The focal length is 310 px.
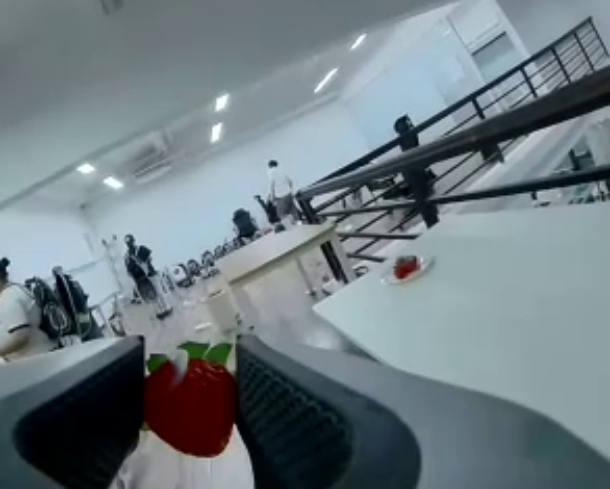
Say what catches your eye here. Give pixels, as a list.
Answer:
- strawberry (190, 402)

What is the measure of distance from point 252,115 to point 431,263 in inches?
181.56

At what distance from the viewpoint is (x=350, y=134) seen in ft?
18.591

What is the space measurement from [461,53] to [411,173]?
17.980 feet

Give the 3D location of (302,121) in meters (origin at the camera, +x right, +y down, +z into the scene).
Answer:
(0.037, -2.116, 5.325)

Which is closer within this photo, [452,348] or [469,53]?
[452,348]

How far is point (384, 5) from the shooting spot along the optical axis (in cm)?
303.4

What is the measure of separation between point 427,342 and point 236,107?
4.920 metres

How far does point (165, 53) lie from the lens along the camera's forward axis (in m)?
2.290

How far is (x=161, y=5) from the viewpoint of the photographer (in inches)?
85.97

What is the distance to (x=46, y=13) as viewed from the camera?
5.274 feet

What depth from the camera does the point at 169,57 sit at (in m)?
2.312

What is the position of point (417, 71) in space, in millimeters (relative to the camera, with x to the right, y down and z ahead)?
(2302, -3124, 5609)

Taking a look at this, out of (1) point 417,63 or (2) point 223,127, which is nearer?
(2) point 223,127

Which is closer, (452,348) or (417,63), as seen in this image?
(452,348)

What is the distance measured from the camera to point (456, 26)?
5149 mm

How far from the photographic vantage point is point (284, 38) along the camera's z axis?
8.830ft

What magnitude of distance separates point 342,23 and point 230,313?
3295 millimetres
